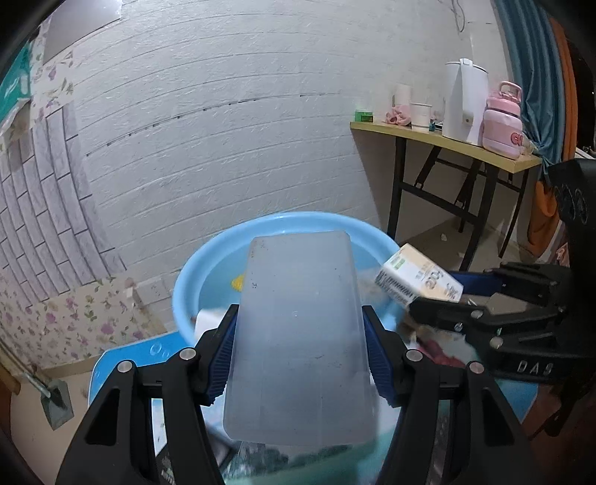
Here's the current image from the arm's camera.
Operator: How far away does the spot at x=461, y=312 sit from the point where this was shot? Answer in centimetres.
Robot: roughly 10.5 centimetres
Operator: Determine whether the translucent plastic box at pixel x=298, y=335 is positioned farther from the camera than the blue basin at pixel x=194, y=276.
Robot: no
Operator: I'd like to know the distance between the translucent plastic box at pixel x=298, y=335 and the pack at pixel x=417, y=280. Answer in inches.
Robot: roughly 3.6 inches
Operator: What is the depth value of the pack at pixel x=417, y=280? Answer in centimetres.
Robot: roughly 13.6 centimetres
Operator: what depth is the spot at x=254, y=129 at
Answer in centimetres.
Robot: roughly 60.4 centimetres
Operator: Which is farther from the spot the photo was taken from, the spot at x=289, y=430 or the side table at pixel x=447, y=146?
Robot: the side table at pixel x=447, y=146
